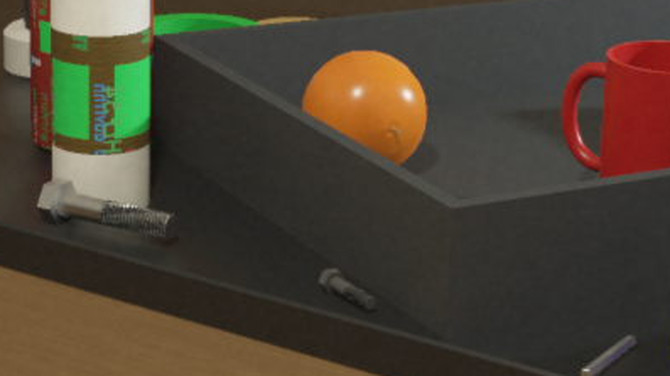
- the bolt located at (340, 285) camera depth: 1.22 metres
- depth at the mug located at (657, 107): 1.30 metres
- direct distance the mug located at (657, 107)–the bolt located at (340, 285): 0.23 metres
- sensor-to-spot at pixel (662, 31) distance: 1.67 metres
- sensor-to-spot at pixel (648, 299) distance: 1.23 metres
